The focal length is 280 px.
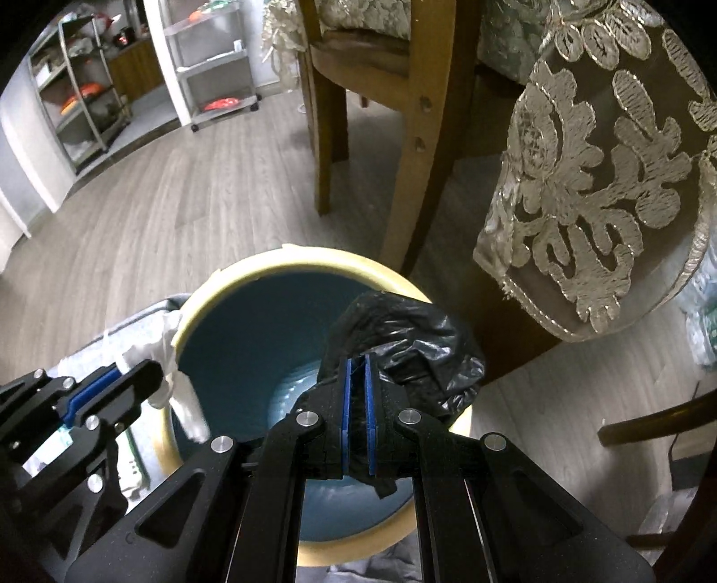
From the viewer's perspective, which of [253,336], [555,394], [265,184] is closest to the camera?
[253,336]

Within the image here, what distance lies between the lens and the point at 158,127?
1097 mm

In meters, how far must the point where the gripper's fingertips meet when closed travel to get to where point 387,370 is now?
0.012

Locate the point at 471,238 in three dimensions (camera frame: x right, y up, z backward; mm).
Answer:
(258, 132, -592)

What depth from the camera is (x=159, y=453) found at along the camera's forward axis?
0.499 feet

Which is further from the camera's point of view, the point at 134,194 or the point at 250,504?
the point at 134,194

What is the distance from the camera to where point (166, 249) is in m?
0.598

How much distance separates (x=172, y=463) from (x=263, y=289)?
0.180m

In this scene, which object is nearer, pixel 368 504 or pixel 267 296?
pixel 368 504

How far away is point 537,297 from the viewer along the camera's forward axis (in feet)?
0.470

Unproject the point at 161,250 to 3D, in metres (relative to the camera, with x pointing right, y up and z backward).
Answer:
(-0.529, 0.121, -0.595)

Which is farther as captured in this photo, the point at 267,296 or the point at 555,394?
the point at 555,394

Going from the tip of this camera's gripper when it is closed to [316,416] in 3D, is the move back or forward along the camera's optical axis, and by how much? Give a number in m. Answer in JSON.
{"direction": "back", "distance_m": 0.052}

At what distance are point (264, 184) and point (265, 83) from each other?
2.781ft

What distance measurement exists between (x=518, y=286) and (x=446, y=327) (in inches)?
2.54

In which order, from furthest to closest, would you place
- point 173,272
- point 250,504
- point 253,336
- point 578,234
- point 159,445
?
point 173,272 → point 253,336 → point 159,445 → point 578,234 → point 250,504

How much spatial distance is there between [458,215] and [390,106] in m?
0.481

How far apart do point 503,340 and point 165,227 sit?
33.24 inches

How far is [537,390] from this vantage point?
1.375 ft

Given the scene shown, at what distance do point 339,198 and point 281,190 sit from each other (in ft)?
0.540

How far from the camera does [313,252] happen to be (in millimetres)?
238

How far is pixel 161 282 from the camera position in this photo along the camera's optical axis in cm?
54.6

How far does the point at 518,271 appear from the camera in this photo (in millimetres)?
151

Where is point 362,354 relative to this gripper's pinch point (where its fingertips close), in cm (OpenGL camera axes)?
(0.0, 0.9, -0.2)

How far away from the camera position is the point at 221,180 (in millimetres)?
721

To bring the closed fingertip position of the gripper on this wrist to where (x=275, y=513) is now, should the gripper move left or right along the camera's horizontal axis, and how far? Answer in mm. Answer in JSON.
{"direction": "left", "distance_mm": 19}

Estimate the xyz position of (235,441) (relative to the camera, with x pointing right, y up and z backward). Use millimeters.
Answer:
(-36, -42, -66)
